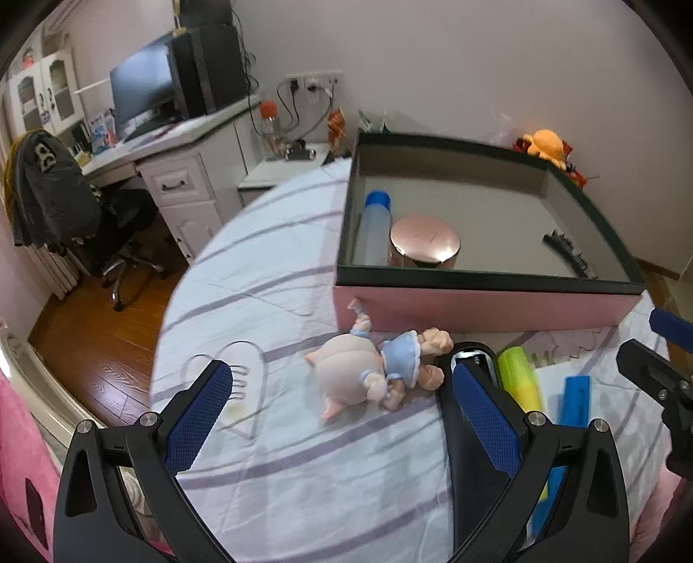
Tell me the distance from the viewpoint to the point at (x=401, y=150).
About 0.296 m.
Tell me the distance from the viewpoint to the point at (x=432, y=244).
About 0.154 m.
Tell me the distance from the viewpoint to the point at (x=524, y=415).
About 0.063 m.
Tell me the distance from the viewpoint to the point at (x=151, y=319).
About 1.065 m.
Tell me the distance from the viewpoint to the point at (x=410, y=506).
About 0.103 m.
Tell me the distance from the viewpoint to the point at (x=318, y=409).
About 0.144 m.
